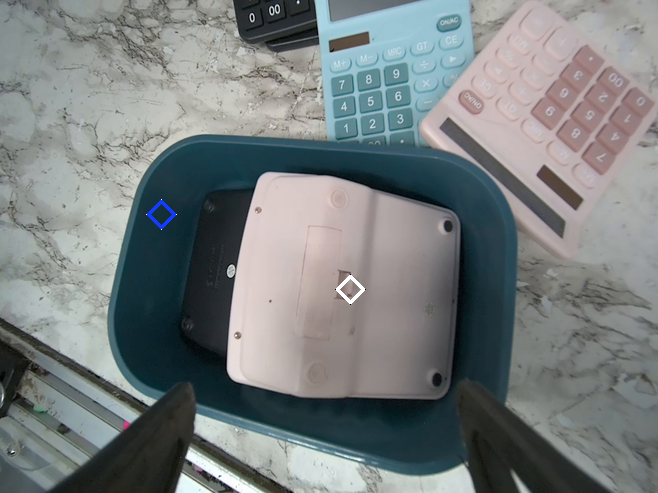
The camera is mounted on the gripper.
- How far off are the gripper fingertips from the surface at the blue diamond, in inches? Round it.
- About 7 in straight-line.
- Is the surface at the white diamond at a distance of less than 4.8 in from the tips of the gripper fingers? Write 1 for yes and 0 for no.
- 1
